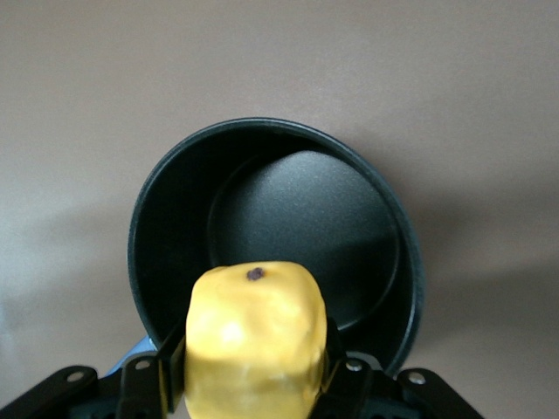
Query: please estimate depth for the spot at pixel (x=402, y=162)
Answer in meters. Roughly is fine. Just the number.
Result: 0.23
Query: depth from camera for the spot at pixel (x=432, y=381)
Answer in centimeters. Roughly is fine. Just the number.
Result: 10
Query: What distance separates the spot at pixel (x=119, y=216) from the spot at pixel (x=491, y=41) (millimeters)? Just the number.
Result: 321
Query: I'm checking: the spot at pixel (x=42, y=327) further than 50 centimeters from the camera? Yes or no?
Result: no
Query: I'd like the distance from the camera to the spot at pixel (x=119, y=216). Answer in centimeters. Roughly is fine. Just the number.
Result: 32
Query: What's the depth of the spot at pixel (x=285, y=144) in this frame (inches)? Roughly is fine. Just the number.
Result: 9
